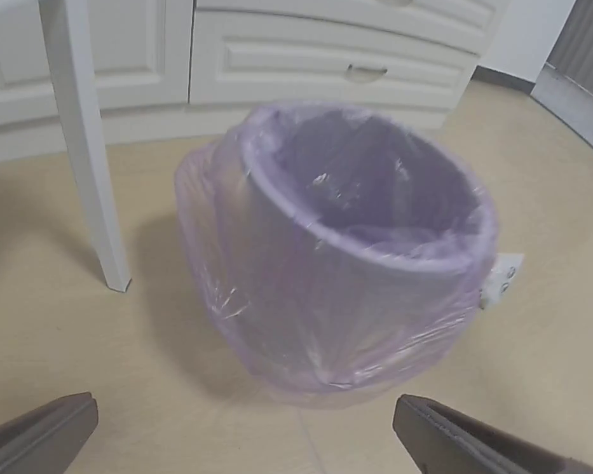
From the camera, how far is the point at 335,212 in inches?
15.45

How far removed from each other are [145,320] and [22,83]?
0.448 metres

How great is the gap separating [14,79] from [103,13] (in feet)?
0.615

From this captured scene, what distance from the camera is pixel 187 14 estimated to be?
0.455 meters

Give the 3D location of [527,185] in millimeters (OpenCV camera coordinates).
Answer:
(738, -159, 944)

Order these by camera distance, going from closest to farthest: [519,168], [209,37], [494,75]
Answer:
[209,37], [519,168], [494,75]

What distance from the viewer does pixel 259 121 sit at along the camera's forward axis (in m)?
0.281

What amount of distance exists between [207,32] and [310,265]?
1.614 ft

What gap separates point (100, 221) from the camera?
0.292 metres

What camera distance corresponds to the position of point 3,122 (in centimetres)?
41.8

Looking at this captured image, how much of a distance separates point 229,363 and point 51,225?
345mm

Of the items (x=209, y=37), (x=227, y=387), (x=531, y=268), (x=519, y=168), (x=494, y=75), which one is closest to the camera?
(x=227, y=387)

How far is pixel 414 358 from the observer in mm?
257

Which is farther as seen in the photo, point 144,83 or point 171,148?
point 171,148

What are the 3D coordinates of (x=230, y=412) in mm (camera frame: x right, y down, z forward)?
(-68, 195, 332)

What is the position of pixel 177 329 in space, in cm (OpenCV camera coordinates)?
(-14.4, 11.4, 37.7)

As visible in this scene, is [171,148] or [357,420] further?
[171,148]

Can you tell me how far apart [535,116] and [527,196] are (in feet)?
3.902

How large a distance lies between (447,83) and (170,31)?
736 millimetres

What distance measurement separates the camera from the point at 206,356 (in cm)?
36.6

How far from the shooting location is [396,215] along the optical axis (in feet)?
1.225

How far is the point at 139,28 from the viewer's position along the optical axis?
1.431 ft

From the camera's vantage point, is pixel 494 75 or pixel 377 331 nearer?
pixel 377 331
